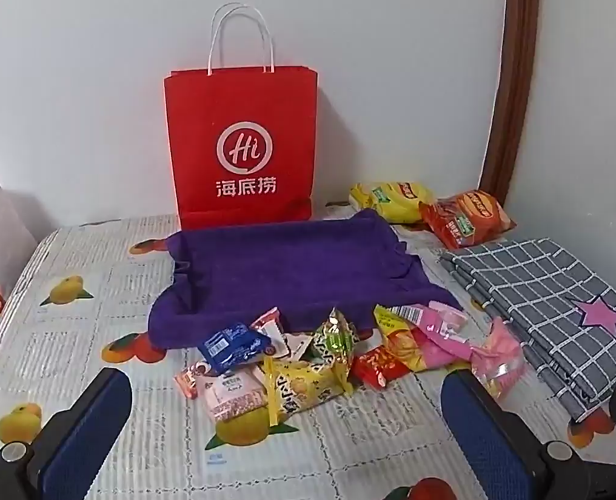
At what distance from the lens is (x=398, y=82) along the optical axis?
2.195 ft

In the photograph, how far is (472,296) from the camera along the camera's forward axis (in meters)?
0.508

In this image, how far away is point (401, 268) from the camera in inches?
20.53

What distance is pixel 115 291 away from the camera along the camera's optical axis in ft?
1.577

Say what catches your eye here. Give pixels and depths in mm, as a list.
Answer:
- red paper bag [241,147]: 547 mm
- folded checked cloth [554,305]: 456 mm
- purple cloth tray [294,268]: 543 mm

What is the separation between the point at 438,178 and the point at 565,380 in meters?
0.562

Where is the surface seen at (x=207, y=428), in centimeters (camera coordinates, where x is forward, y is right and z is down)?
(31.6, -9.4, 16.9)

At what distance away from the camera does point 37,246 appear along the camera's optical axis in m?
0.570

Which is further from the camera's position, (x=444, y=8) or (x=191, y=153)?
(x=444, y=8)

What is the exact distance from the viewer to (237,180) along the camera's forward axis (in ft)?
1.888

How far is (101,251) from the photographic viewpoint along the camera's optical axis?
0.566 m

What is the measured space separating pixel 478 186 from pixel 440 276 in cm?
42.8

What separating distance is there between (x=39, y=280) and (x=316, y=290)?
0.439 metres

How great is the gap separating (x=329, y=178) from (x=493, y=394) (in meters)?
0.528

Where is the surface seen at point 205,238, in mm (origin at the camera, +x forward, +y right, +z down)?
(562, -158, -18)

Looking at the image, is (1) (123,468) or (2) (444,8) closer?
(1) (123,468)

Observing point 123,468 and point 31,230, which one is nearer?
point 123,468

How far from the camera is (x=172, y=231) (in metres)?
0.639
